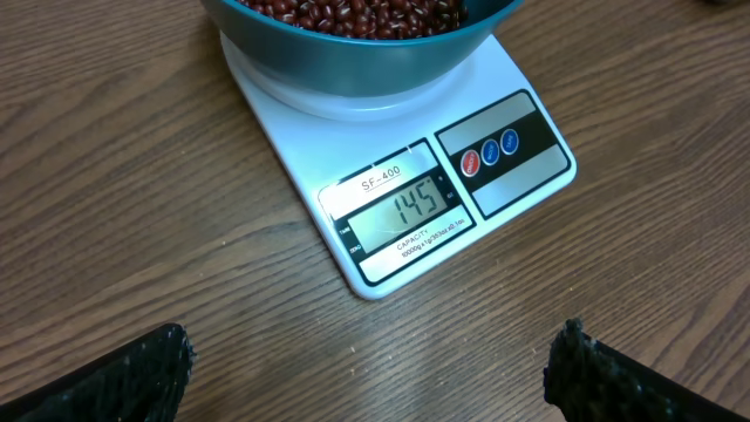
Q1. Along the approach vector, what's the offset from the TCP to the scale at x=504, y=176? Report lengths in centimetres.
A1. The gripper's remaining advance to be level with the scale at x=504, y=176 is 13.1 centimetres.

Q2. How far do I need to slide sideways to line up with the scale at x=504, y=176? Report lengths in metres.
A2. Seen from the wrist camera, the scale at x=504, y=176 is offset from the fingertips by 0.072 metres to the right.

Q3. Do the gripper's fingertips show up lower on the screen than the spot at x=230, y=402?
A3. No.

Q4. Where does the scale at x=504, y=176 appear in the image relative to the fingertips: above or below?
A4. In the image, the scale at x=504, y=176 is above the fingertips.

